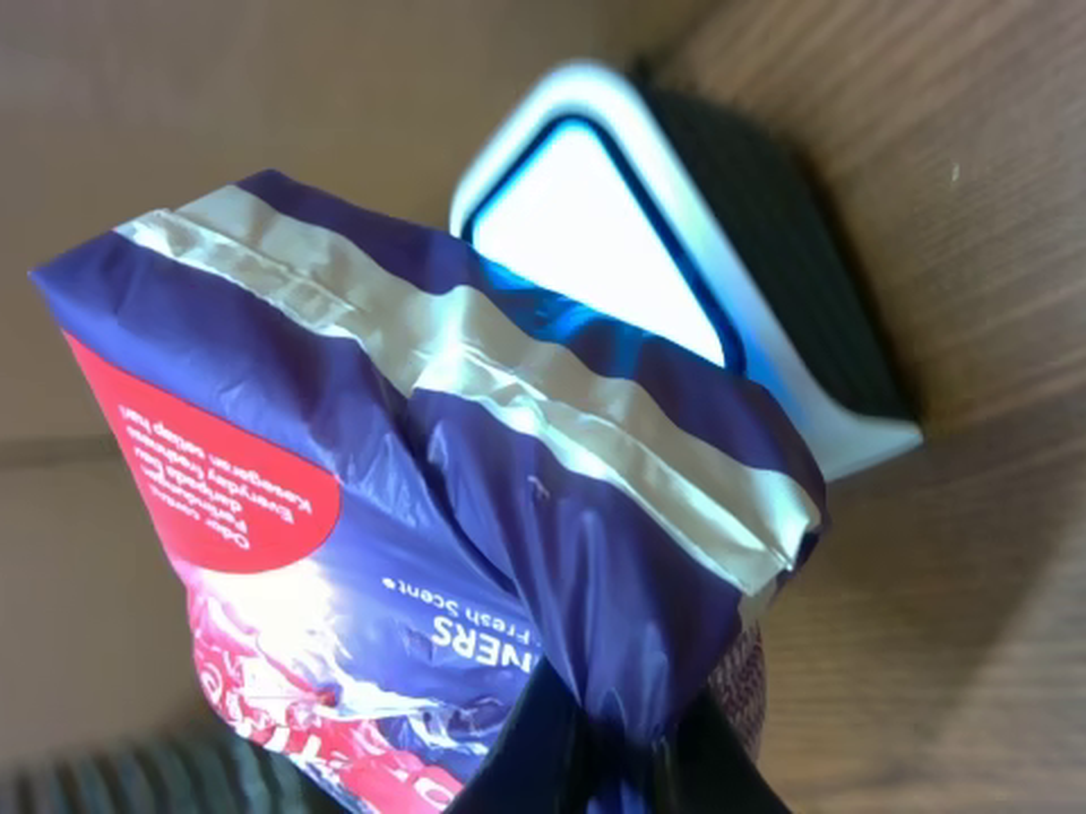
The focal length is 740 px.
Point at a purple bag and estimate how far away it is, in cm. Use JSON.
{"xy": [485, 505], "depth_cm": 9.0}
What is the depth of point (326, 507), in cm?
10.2
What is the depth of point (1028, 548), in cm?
19.1
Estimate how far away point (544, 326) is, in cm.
11.3
